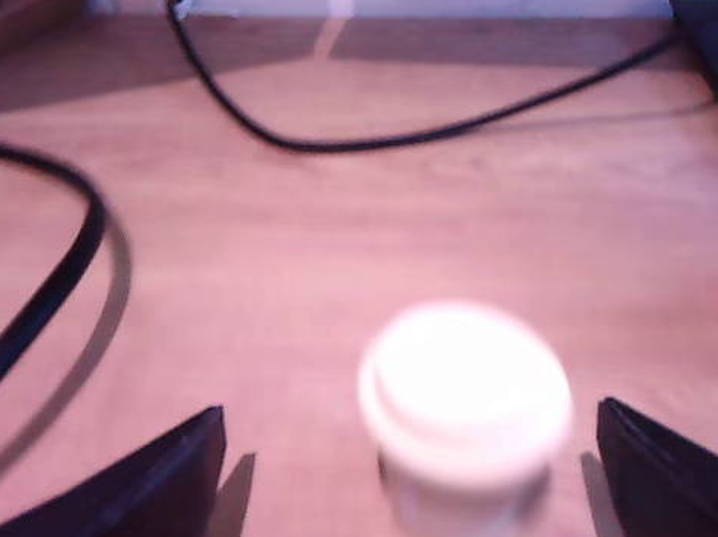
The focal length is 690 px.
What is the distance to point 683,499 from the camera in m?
0.10

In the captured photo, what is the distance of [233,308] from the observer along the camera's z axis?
0.646 ft

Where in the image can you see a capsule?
(466,404)

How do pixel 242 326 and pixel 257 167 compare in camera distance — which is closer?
pixel 242 326

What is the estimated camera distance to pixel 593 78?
311 mm

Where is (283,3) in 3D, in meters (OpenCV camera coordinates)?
(-0.042, -0.148, 0.388)

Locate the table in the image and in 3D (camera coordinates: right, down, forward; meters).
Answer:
(345, 248), at (-0.004, -0.006, 0.218)

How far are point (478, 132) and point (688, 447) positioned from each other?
0.625 feet

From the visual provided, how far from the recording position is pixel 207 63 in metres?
0.34

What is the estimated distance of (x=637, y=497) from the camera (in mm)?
112

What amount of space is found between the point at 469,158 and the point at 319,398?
128 millimetres

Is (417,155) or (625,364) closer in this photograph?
(625,364)

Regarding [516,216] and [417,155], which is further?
[417,155]

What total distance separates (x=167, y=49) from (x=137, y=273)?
0.19 metres

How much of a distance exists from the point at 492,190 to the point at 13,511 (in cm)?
17.1

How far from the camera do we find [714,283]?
200 mm

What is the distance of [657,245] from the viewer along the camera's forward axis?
0.706 ft

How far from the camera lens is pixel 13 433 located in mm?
164

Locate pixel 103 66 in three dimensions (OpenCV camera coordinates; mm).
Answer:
(-123, -98, 339)
